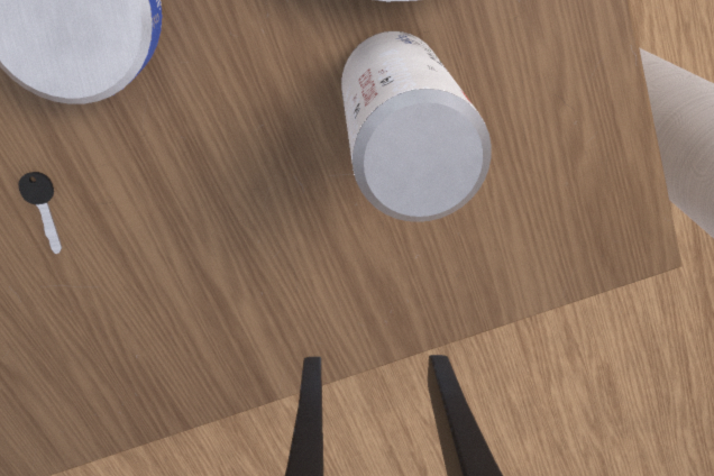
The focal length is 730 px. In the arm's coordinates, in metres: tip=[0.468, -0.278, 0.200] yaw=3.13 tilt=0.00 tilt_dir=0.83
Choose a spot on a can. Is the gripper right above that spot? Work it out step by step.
Can: at (411, 129)
Going straight down, the gripper lands at: (334, 52)
Gap right in the image ≈ 0.025 m
Gap up in the image ≈ -0.003 m
Image right, in the arm's axes = (cos(yaw), sin(yaw)) = (cos(3.13), sin(3.13)) = (-1.000, 0.012)
Image up, in the arm's axes = (-sin(yaw), cos(yaw)) = (-0.012, -1.000)
Move = gap right · image right + gap up · image up = 0.025 · (-1.000, 0.012) + (-0.003) · (-0.012, -1.000) = (-0.025, 0.003) m
New position = tip + move = (0.468, -0.278) + (-0.025, 0.003) = (0.443, -0.275) m
Distance to move = √((-0.025)² + 0.003²) = 0.025 m
Lined up (within 0.02 m)? 0.025 ≥ 0.02, so no
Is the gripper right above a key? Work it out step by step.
Key: at (40, 199)
Going straight down, the gripper lands at: (334, 52)
Gap right in the image ≈ -0.170 m
Gap up in the image ≈ -0.080 m
Image right, in the arm's axes = (cos(yaw), sin(yaw)) = (cos(3.13), sin(3.13)) = (-1.000, 0.012)
Image up, in the arm's axes = (-sin(yaw), cos(yaw)) = (-0.012, -1.000)
Move = gap right · image right + gap up · image up = -0.170 · (-1.000, 0.012) + (-0.080) · (-0.012, -1.000) = (0.171, 0.078) m
New position = tip + move = (0.468, -0.278) + (0.171, 0.078) = (0.639, -0.200) m
Distance to move = √(0.171² + 0.078²) = 0.188 m
Lined up (within 0.02 m)? 0.188 ≥ 0.02, so no
